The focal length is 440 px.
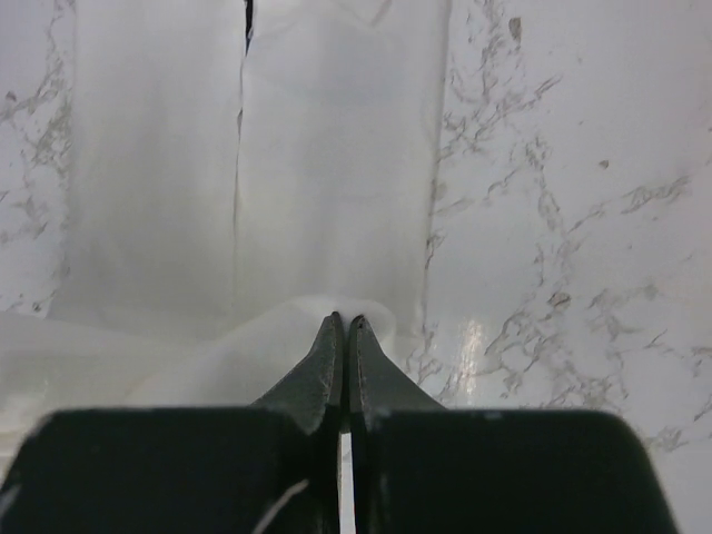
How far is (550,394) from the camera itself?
0.824 feet

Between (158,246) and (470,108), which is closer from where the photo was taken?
(470,108)

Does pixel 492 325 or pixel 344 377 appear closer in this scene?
pixel 344 377

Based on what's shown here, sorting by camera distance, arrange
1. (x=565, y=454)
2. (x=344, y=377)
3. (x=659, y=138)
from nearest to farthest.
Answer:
(x=565, y=454) < (x=344, y=377) < (x=659, y=138)

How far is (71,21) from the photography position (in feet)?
0.972

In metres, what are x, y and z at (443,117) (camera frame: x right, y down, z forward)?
(0.054, -0.091, 0.261)

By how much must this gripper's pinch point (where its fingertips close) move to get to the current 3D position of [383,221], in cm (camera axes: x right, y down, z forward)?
(2.0, -4.9, 11.6)

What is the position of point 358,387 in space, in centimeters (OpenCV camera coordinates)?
(0.1, 2.4, 8.9)

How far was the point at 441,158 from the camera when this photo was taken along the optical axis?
26.1 cm

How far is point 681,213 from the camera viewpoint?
243mm

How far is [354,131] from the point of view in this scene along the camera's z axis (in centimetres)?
26.8

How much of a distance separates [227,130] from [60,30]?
5.65 inches

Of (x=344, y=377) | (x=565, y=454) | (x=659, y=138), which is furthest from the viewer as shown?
(x=659, y=138)

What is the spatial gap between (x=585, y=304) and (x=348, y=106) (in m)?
0.184

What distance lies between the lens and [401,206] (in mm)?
264

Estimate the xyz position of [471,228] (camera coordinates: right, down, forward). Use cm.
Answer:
(7.0, -2.3, 25.8)

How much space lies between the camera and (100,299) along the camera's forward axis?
290 millimetres

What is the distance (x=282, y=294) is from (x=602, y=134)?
0.696ft

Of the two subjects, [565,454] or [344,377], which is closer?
[565,454]

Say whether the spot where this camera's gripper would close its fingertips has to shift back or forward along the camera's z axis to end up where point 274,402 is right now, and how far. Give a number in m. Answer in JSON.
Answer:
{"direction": "back", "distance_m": 0.069}

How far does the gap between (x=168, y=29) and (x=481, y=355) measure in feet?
0.954

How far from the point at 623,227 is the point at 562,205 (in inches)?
1.42

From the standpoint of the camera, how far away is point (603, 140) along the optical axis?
249 millimetres

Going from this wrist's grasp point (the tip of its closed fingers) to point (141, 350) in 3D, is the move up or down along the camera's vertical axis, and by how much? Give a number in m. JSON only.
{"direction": "down", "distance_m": 0.034}

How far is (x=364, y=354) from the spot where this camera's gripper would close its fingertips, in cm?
4.1

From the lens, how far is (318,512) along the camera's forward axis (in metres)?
0.061

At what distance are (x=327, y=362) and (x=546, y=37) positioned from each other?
0.250m
